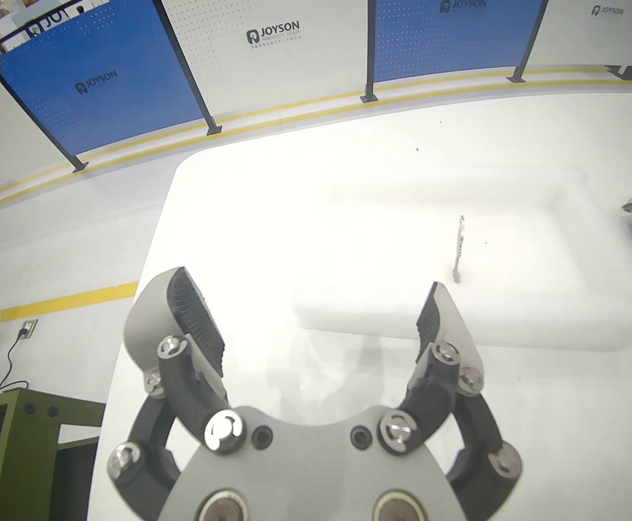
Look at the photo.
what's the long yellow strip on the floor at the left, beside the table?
a floor marking line

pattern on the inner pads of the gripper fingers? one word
Ridged

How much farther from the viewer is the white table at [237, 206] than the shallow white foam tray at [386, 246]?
0.080 m

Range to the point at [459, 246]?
0.198 m

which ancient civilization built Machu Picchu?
the Inca

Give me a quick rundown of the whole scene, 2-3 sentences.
A two-finger gripper is open over a bright white table, with a shallow white tray holding a thin metallic item on the right. Behind the table are blue and white branded barrier panels and yellow floor lines. A green cabinet or cart sits at the lower left near a floor outlet.

